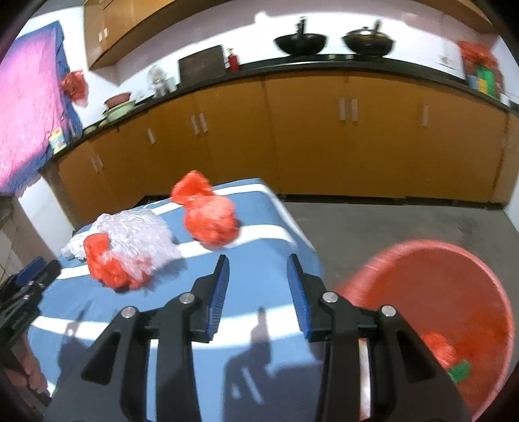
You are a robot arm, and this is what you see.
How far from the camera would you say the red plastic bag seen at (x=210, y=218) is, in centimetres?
Depth: 24.0 cm.
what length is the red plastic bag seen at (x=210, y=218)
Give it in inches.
around 4.4 in
